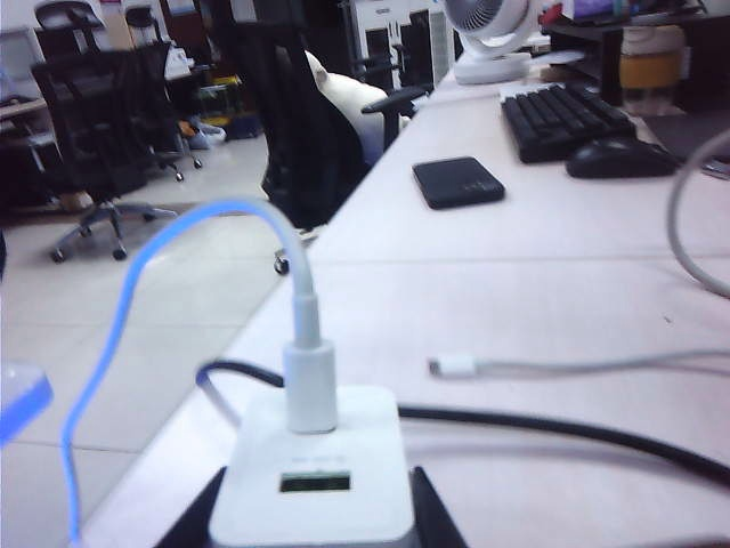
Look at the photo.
Report the depth value at the charger at pixel column 315, row 467. -> 92 mm
Estimate the distance that separates the spot at column 82, row 152 and the charger at pixel column 315, row 467. -> 3077 mm
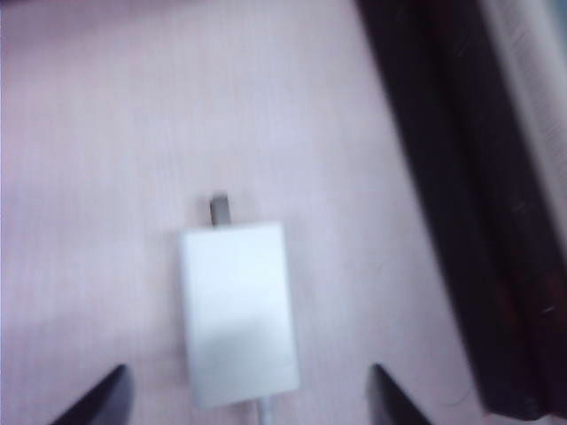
Report the depth value at the spot at column 79, row 14. -> 190 mm
Estimate the distance that separates the spot at column 385, row 328 and the spot at column 38, row 147. -> 184 mm
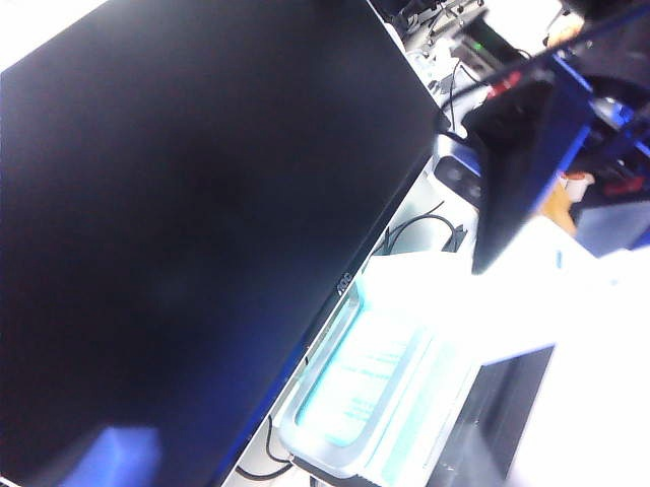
Report the depth value at the books at pixel column 376, row 396. -> 446 mm
Estimate the distance that separates the books at pixel column 376, row 396 and the monitor at pixel column 182, row 202. -> 254 mm
